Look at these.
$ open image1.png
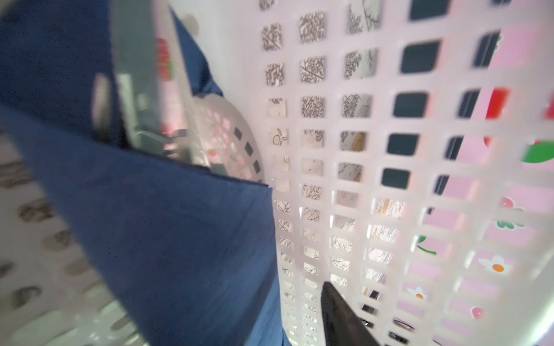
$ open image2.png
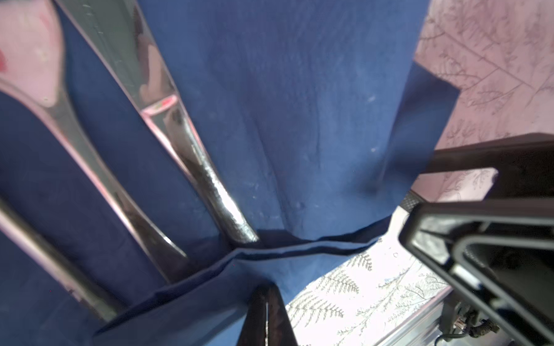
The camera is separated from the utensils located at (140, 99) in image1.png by 6 cm.
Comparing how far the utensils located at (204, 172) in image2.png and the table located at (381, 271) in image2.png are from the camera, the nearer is the utensils.
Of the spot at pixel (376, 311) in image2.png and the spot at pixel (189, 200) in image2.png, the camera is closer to the spot at pixel (189, 200) in image2.png.
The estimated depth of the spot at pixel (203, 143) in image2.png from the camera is 7 cm.
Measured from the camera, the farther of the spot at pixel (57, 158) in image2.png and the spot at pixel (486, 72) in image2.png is the spot at pixel (486, 72) in image2.png.
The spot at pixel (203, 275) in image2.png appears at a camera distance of 8 cm.
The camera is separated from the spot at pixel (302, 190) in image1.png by 9 cm.
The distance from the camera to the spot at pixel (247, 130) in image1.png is 9 cm.
